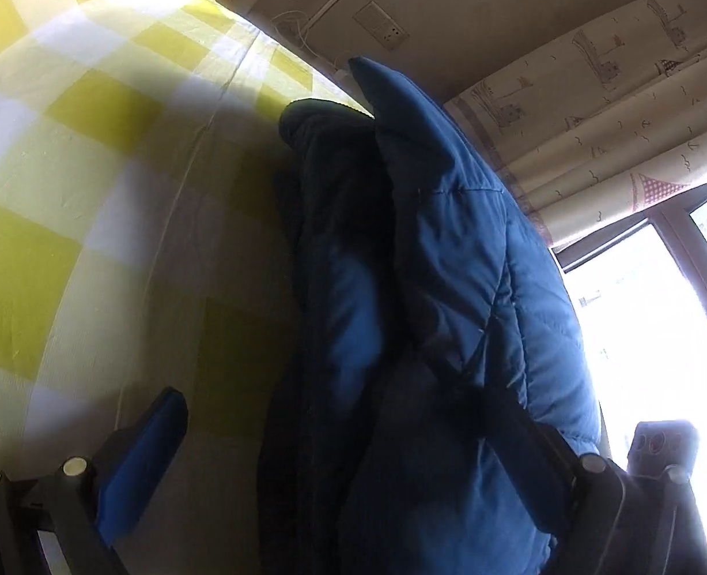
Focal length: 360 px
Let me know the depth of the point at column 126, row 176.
0.132 m
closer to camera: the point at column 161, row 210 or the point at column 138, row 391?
The point at column 138, row 391
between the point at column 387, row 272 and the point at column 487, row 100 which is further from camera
The point at column 487, row 100
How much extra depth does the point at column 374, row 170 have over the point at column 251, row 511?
0.042 m
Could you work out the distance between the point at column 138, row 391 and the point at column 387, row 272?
0.098 m
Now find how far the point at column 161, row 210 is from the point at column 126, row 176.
0.024 m
